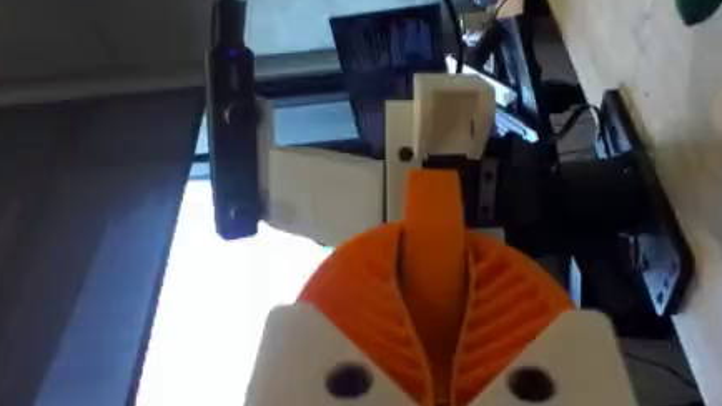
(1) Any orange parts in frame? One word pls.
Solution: Yes
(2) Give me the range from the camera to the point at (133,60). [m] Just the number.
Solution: 3.84
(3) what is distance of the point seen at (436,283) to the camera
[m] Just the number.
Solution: 0.15
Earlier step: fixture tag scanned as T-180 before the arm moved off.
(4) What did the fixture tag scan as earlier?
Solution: The fixture tag scanned as T-180.
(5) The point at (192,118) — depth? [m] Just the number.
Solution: 3.77
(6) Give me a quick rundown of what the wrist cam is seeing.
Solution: The view is tilted sideways, with orange ribbed fingers on white mounts at the bottom edge. Behind them are white and black mechanical parts and a dark screen, with a pale wood-look surface along the right. A very bright white area fills much of the lower left.
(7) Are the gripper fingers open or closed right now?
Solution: Closed, or nearly so
